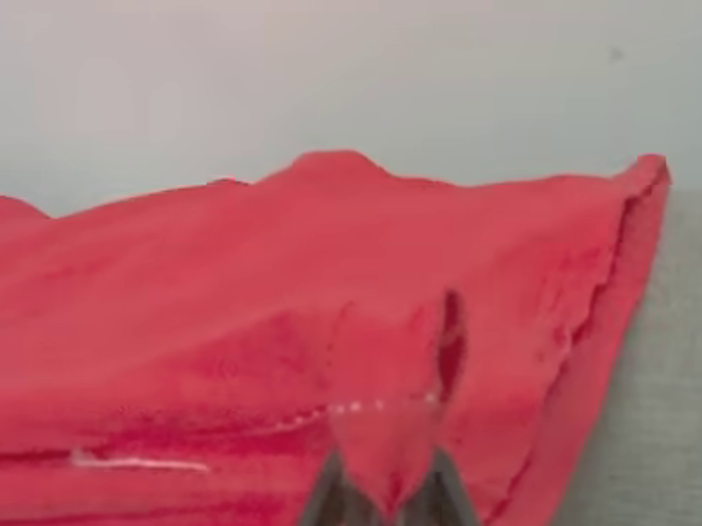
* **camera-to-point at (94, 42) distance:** 52 cm
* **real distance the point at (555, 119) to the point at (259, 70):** 17 cm
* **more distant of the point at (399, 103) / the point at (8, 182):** The point at (8, 182)
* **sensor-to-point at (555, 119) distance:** 48 cm
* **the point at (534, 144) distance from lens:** 50 cm
